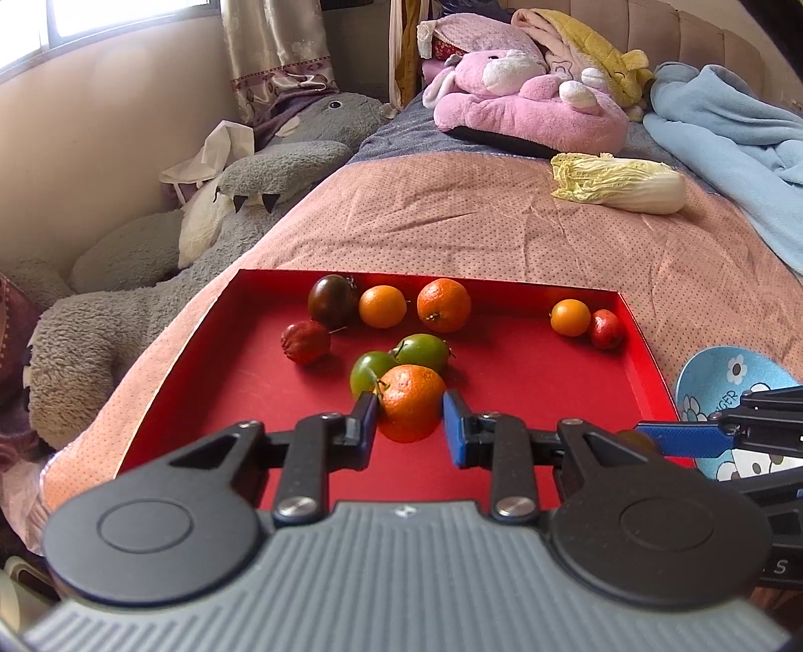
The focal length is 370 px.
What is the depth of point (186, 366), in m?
0.227
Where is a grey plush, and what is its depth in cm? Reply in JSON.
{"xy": [135, 257], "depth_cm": 74.5}
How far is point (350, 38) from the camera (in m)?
1.517
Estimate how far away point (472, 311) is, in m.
0.302
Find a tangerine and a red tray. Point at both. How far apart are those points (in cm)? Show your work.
Tangerine: at (444, 302), depth ≈ 26.6 cm
Red tray: at (232, 372), depth ≈ 25.1 cm
Offset in the image plane ≈ 16.4 cm
Depth offset = 26.6 - 25.1 = 1.5 cm
Distance = √(offset in the image plane² + depth offset²) = √(16.4² + 1.5²) = 16.5 cm
